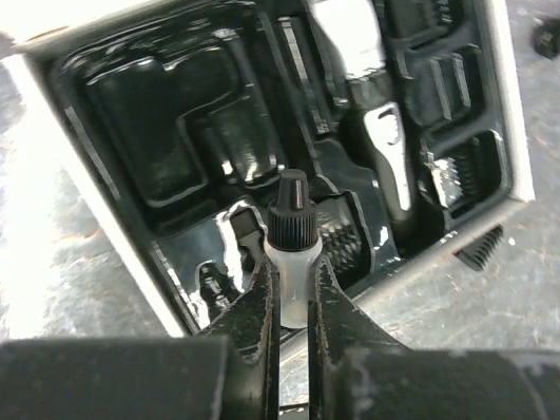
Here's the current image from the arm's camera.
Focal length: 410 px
Estimate the camera's range to the spot at (x=85, y=204).
A) 12.5 centimetres
B) 8.8 centimetres
C) 17.7 centimetres
D) 25.1 centimetres
=> D
Please tell me whether the spot at (x=16, y=176) or the spot at (x=442, y=82) is farther from the camera.
A) the spot at (x=16, y=176)
B) the spot at (x=442, y=82)
=> B
Camera distance of the spot at (x=439, y=242)?
A) 44.3 centimetres
B) 12.2 centimetres
C) 18.7 centimetres
D) 28.8 centimetres
=> D
Range to the spot at (x=229, y=81)?
A) 6.2 centimetres
B) 25.4 centimetres
C) 12.6 centimetres
D) 3.1 centimetres
=> B
What's the camera's distance to the spot at (x=420, y=36)?
A) 25.6 centimetres
B) 14.1 centimetres
=> A
What's the range from the camera to the spot at (x=557, y=319)?
A) 24.7 centimetres
B) 45.6 centimetres
=> B
